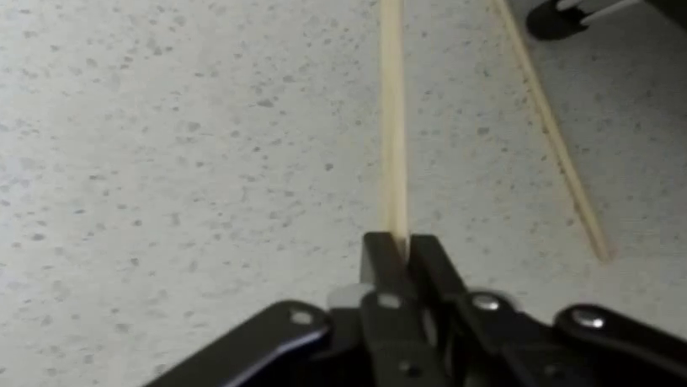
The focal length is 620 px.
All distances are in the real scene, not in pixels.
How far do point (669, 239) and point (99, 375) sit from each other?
10.30 inches

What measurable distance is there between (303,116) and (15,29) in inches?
4.37

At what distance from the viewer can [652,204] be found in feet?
0.994

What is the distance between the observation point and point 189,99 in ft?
0.768

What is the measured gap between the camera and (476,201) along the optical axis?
0.273 metres

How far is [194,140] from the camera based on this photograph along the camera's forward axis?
0.234 metres

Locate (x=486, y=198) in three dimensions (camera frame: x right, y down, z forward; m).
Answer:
(0.061, 0.002, 0.275)

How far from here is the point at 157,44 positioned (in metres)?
0.231

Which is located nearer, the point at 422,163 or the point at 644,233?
the point at 422,163

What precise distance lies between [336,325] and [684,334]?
0.806 feet

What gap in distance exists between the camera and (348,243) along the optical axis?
0.831ft

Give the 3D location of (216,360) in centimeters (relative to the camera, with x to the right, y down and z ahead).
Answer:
(-2.2, 2.9, 10.5)

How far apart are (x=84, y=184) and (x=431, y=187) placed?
140mm

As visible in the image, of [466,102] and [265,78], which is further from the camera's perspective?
[466,102]

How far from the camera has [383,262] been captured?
5.98 inches

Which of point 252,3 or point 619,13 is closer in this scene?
point 252,3

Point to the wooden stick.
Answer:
(392, 75)

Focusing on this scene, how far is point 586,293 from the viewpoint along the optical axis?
0.290 meters
